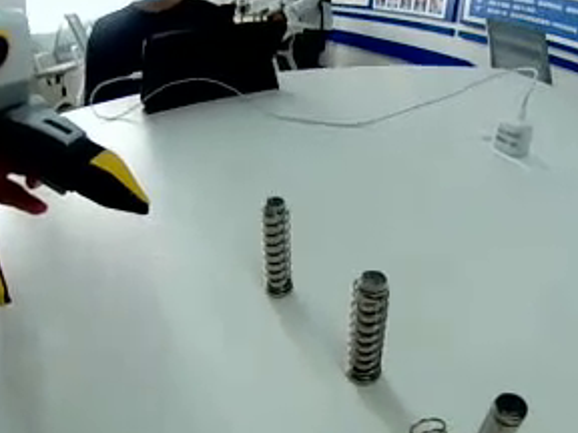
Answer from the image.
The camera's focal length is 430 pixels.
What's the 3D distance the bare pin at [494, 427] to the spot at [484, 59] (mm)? 2861 mm
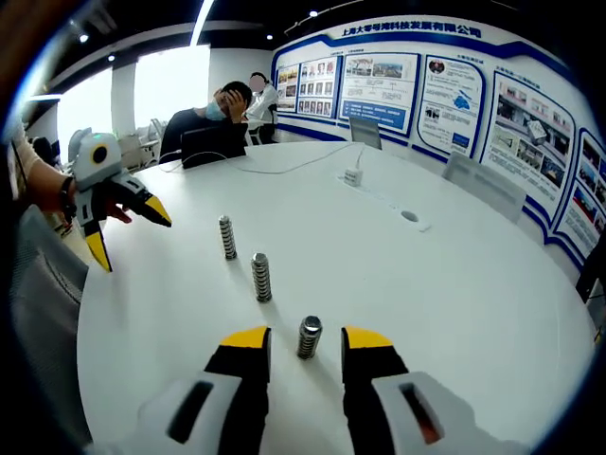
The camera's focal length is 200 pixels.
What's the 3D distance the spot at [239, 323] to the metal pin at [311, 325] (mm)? 88 mm
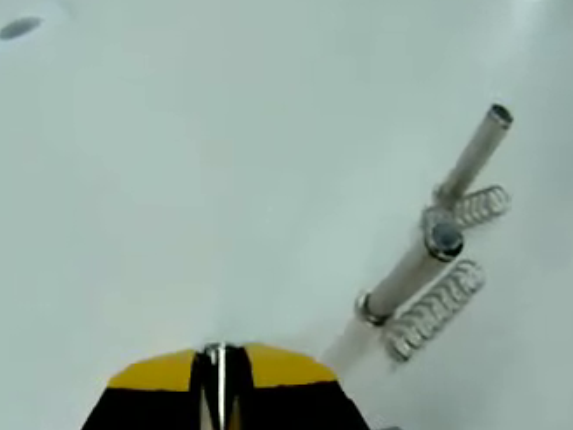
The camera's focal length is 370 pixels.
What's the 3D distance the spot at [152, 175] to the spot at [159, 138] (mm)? 23 mm
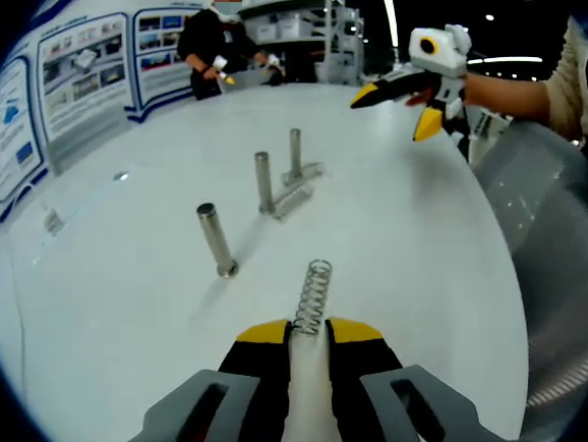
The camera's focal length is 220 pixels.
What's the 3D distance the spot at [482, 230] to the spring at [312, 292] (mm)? 203 mm
